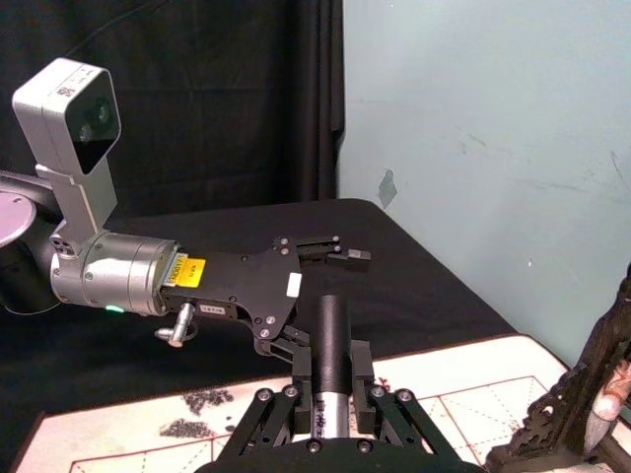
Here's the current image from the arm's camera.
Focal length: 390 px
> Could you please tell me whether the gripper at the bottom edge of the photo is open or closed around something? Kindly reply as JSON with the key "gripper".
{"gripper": "closed"}
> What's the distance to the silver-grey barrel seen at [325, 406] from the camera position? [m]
0.151 metres.
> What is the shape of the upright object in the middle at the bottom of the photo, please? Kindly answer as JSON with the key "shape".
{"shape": "cylindrical"}
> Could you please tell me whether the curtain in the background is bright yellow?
No, it is black.
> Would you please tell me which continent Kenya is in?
Kenya is in Africa.
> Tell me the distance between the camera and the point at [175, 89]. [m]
The point at [175, 89] sits about 0.837 metres away.
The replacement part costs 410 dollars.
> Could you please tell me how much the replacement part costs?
The replacement part costs 410 dollars.
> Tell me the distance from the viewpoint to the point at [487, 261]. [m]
It's 0.494 metres away.
